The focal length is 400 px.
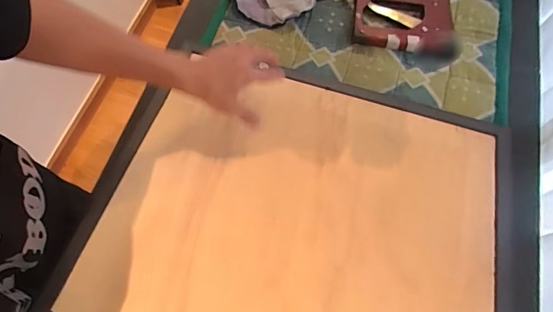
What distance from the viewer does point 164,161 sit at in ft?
1.776

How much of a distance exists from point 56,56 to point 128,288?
27.4cm

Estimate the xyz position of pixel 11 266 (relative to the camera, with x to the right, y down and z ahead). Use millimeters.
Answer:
(-287, 121, 402)

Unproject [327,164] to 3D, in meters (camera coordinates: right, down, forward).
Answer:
(0.066, 0.011, 0.564)

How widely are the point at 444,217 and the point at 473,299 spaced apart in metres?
0.093

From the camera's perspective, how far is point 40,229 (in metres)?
0.420

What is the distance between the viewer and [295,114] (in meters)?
0.591

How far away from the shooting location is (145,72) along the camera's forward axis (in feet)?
1.413

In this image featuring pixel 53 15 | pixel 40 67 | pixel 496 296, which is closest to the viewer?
pixel 53 15

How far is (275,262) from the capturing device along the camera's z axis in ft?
1.618

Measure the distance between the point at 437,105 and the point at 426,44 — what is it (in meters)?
0.113

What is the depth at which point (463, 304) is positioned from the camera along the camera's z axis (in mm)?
481

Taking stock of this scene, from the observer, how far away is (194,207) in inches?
20.42

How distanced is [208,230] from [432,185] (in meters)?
0.296

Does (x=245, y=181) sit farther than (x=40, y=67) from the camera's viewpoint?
No

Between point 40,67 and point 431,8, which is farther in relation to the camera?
point 40,67

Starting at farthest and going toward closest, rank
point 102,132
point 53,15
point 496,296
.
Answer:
1. point 102,132
2. point 496,296
3. point 53,15

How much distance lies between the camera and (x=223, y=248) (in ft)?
1.630

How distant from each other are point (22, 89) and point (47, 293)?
92.3 centimetres

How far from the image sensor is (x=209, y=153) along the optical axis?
55.2 cm

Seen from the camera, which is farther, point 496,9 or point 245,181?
point 496,9

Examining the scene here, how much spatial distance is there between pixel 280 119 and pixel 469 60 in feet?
1.120

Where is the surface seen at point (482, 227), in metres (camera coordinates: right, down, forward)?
(0.248, 0.087, 0.533)
